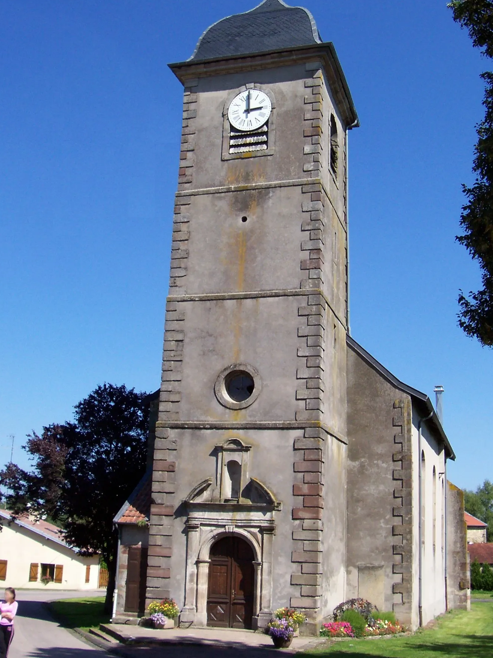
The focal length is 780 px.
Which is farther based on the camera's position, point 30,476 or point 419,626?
point 30,476

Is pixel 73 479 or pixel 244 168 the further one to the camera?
pixel 73 479

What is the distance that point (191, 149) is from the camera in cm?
2119

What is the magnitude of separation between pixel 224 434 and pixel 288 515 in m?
2.45

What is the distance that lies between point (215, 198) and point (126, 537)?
354 inches

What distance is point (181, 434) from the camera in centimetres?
1900

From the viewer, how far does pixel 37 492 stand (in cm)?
2505

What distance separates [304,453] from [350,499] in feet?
10.6

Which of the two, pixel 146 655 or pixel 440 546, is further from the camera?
pixel 440 546

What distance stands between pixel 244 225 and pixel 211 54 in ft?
17.8

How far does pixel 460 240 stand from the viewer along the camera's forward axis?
11.0 meters

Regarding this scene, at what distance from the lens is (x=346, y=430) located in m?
20.8

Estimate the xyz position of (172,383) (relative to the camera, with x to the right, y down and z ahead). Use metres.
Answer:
(-1.86, 1.34, 19.44)

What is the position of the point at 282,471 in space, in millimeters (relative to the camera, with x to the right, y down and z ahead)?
(834, 3263, 18009)

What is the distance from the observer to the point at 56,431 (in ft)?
83.4

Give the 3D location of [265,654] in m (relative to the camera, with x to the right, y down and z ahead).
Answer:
(0.35, 6.01, 14.67)

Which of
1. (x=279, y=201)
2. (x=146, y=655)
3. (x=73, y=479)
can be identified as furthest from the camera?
(x=73, y=479)

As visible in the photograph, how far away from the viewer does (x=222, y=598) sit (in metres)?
17.8

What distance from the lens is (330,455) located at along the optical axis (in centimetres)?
1879

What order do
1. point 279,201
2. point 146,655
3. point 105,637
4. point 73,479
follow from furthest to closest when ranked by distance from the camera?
point 73,479 > point 279,201 > point 105,637 > point 146,655

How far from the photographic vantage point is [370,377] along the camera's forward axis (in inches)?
833

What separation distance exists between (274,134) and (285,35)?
3.07 metres

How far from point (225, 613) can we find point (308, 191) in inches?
405
